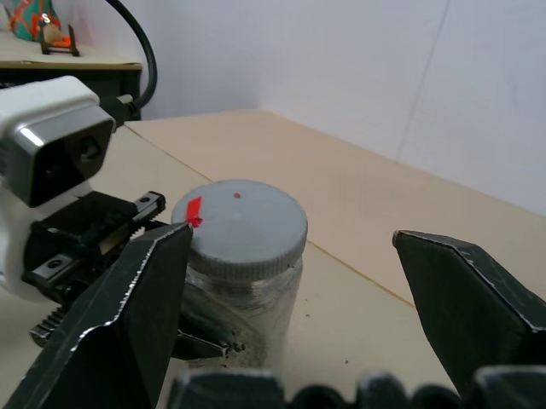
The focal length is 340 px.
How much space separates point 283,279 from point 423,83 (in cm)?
62.3

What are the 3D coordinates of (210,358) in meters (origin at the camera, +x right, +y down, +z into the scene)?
(-0.024, 0.063, 0.138)

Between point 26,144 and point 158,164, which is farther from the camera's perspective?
point 158,164

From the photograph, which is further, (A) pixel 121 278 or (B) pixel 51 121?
(B) pixel 51 121

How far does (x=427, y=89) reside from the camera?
61.5 cm

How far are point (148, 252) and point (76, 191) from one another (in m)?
0.115

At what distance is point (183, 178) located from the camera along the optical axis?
48.0 centimetres

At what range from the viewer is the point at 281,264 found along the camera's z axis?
11.3 cm

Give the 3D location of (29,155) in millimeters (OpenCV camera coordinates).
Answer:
(-86, -17, 119)

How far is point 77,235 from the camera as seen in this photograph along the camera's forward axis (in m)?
0.147

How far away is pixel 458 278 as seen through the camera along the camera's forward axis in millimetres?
72

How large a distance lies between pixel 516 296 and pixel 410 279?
33 mm

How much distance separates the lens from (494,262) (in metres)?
0.070

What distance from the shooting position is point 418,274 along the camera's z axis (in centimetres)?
8.9

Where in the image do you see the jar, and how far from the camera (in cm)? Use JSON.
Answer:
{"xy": [246, 223], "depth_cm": 12.2}

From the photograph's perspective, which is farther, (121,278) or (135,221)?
(135,221)

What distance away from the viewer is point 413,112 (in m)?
0.643

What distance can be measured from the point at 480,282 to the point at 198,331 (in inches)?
4.13
